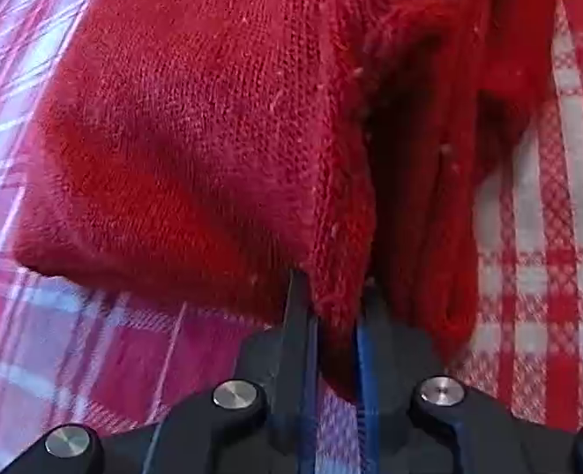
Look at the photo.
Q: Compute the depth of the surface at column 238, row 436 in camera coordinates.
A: Approximately 77mm
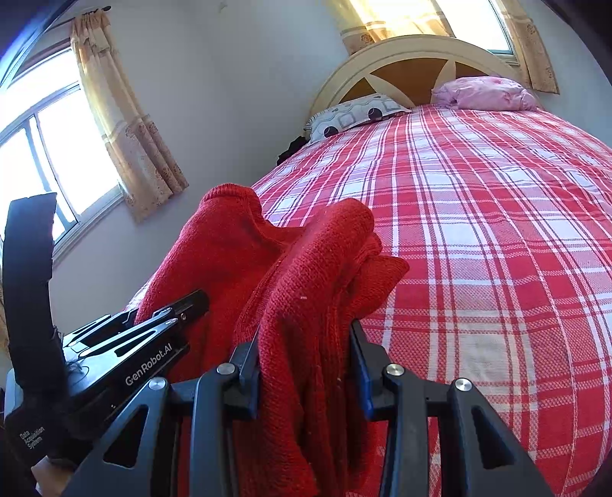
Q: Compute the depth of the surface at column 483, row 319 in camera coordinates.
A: Approximately 155mm
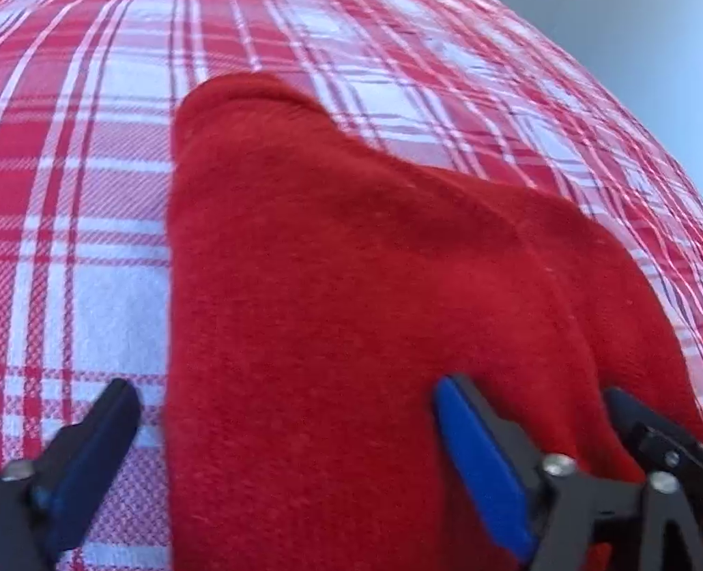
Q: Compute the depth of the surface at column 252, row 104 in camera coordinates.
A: Approximately 147mm
